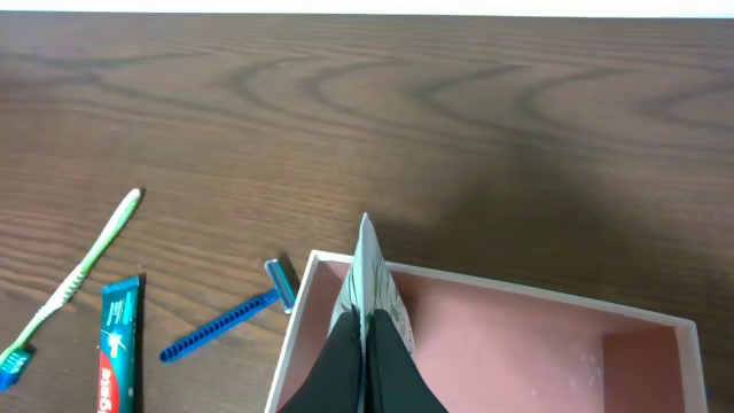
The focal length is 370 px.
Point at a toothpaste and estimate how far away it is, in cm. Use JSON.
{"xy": [118, 293], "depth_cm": 30.7}
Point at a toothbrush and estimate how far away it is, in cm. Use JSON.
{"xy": [116, 224], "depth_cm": 33.4}
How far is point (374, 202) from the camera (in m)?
0.32
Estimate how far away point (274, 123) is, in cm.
36.4
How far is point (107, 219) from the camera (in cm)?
34.8
